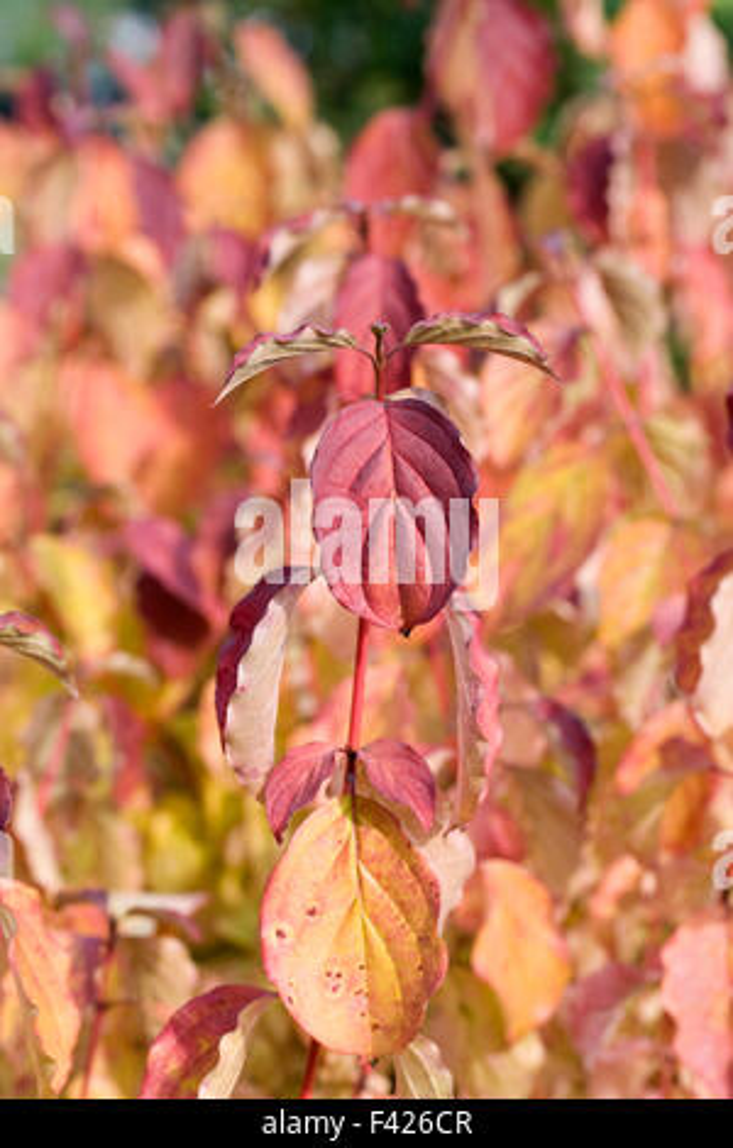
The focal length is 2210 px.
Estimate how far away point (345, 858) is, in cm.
56.4
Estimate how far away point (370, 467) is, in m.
0.549
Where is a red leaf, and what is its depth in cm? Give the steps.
Position in the image: (382, 506)
Endpoints: (389, 399), (397, 628)
Size in pixels = √((397 − 389)² + (628 − 399)²) = 229 px
Physical size ≈ 5.7 cm
Distance = focal length × physical size ÷ size in pixels = 2210 × 5.7 ÷ 229 = 55.0 cm
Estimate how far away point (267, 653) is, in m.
0.553
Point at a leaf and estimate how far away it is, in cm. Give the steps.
Position in the image: (353, 929)
Endpoints: (340, 799), (370, 1058)
Size in pixels = √((370 − 340)² + (1058 − 799)²) = 261 px
Physical size ≈ 6.6 cm
Distance = focal length × physical size ÷ size in pixels = 2210 × 6.6 ÷ 261 = 55.9 cm
